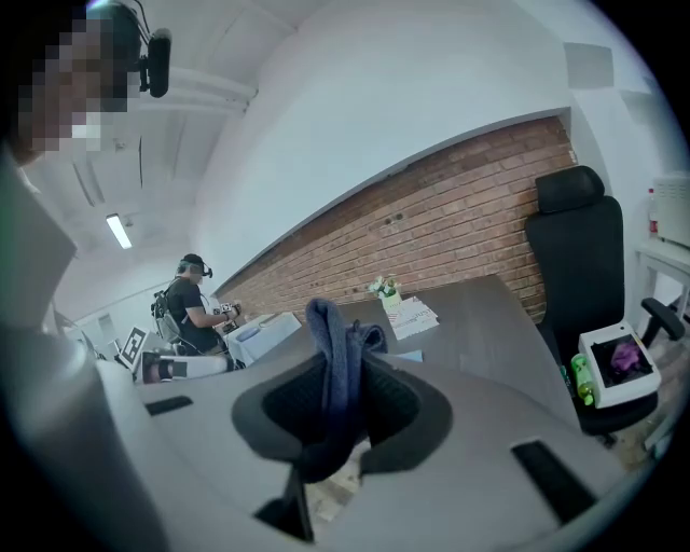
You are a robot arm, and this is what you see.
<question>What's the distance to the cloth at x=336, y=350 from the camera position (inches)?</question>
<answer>Roughly 3.6 in.</answer>
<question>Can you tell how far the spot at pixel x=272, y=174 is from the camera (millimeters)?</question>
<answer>1051 mm or so.</answer>
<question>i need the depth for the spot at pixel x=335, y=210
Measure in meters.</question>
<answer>It's roughly 1.034 m from the lens.</answer>
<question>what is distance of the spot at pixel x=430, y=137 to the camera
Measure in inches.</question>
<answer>It's roughly 20.7 in from the lens.</answer>
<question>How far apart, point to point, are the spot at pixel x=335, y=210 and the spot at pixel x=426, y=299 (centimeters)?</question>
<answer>approx 77.1 cm</answer>
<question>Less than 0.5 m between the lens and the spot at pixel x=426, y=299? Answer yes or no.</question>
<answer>no</answer>
